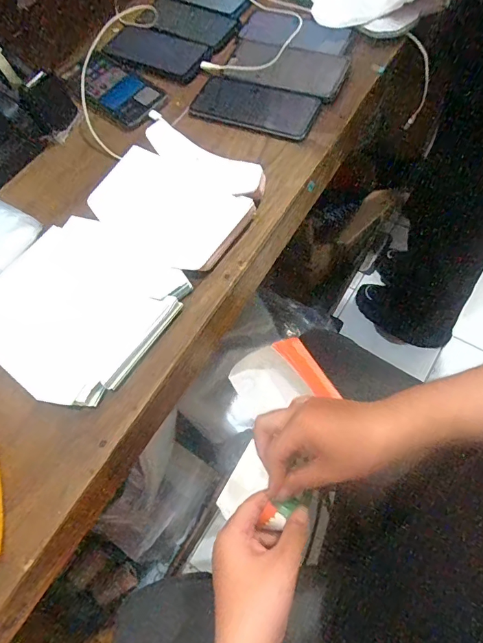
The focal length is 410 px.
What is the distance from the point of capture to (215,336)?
83.4 centimetres

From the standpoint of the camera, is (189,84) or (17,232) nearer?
(17,232)

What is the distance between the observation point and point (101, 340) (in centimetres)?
41.7

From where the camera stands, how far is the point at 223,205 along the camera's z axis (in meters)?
0.46

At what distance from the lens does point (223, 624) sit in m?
0.30

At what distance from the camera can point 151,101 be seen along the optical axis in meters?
0.57

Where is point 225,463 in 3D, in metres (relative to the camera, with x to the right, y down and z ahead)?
(-0.032, 0.280, 0.818)

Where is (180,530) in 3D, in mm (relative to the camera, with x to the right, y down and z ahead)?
(-122, 414, 820)

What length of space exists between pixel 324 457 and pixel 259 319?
52.8 cm

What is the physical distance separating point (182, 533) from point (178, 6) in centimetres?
92.6

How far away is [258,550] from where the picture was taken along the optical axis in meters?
0.32

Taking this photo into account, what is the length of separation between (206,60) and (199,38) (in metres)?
0.05

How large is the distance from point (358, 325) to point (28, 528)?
3.402 ft

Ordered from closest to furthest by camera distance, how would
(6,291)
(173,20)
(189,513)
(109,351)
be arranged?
(109,351)
(6,291)
(173,20)
(189,513)

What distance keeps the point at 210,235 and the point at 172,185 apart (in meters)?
0.09

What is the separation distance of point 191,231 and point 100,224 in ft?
0.36

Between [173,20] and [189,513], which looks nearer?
[173,20]

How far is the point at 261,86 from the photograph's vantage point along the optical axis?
563 mm

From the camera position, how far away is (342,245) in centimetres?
95.0

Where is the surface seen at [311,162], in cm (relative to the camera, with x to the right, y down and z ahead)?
(8.6, -19.6, 51.0)

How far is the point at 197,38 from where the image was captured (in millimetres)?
605

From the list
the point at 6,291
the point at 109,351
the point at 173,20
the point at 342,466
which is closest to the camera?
the point at 342,466

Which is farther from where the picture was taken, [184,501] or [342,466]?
[184,501]
